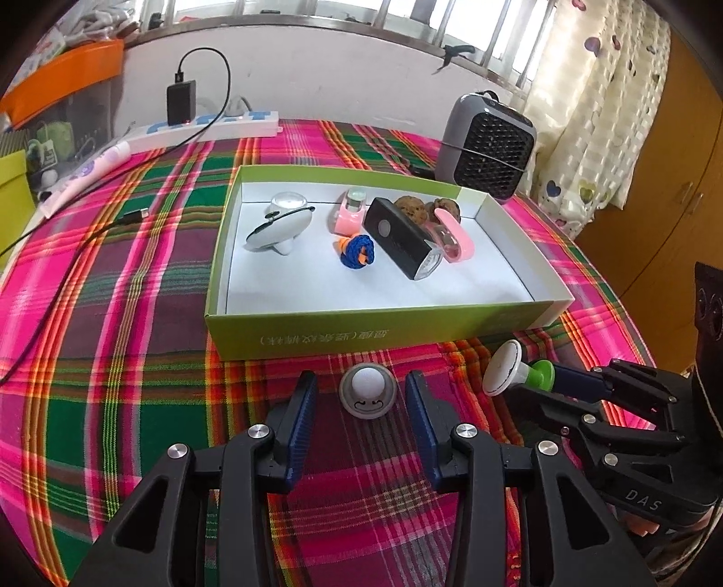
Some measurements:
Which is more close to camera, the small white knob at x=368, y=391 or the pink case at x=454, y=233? small white knob
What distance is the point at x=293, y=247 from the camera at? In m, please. 0.182
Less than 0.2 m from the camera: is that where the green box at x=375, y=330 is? yes
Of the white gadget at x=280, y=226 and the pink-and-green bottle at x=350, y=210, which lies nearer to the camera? white gadget
